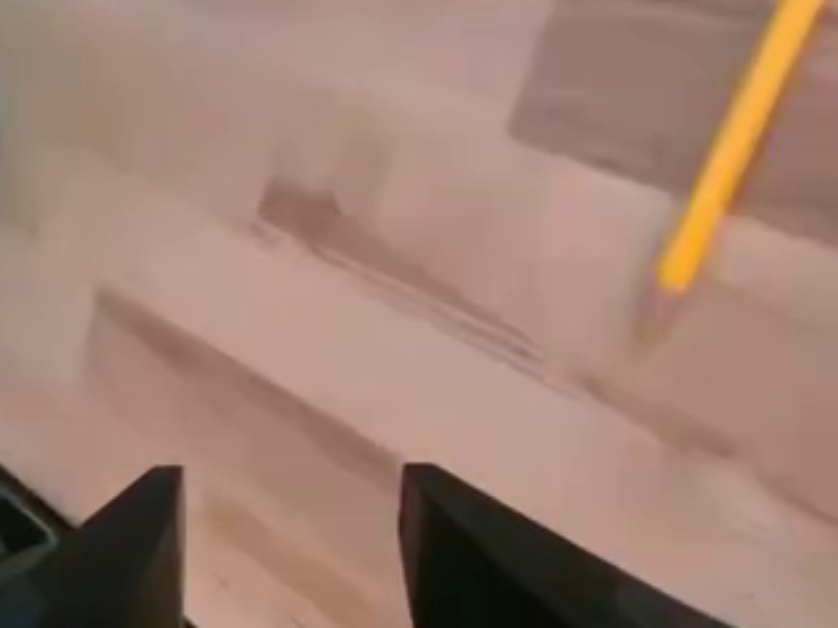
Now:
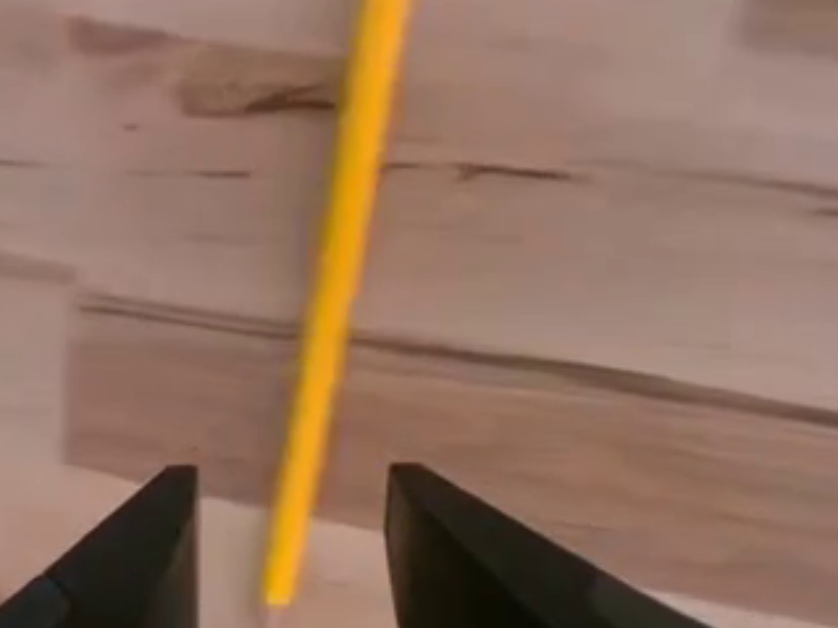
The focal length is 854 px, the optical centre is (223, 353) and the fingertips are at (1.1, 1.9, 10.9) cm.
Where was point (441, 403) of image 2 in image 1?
out of view
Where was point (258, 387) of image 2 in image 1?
[718, 66]
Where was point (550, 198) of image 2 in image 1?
out of view
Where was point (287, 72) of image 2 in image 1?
out of view
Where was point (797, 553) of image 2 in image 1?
out of view
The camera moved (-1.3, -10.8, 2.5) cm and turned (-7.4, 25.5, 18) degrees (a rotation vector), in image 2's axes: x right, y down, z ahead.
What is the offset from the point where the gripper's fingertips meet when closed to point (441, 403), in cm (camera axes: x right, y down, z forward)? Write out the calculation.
Same point in image 1: out of view, so can't triangulate
Estimated depth ≈ 16.3 cm
Right of the camera = (x − centre x) × depth / focal length = (441 − 223) × 16.3 / 854 = 4.2 cm
Down from the camera = (y − centre y) × depth / focal length = (403 − 353) × 16.3 / 854 = 1.0 cm
Offset = (right, down, depth) − fingertips = (4.2, 1.0, 16.3) − (1.1, 1.9, 10.9) = (3.1, -0.9, 5.4) cm
Between the fingers? no
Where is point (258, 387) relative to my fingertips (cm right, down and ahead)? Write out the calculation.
Same point in image 1: (718, 66)
Lens distortion: small
Corrected for the turn = (718, 66) rotated by (7.4, -25.5, -18) degrees = (193, -97)
Disparity in y = -97 − 387 = -484 px
Pixels from centre = -97 − 353 = -450 px
Depth = (focal length × move down − pixels from centre × move ahead) / disparity = (854 × (-10.8) − (-450) × 2.5) / (-484) = (-9223.2 − (-1125)) / (-484) = -8098.2 / (-484) = 16.7 cm
Right of the camera = (x − centre x) × depth / focal length = (258 − 223) × 16.7 / 854 = 0.7 cm
Down from the camera = (y − centre y) × depth / focal length = (387 − 353) × 16.7 / 854 = 0.7 cm
Offset = (right, down, depth) − fingertips = (0.7, 0.7, 16.7) − (1.1, 1.9, 10.9) = (-0.4, -1.2, 5.8) cm
Between the fingers? no
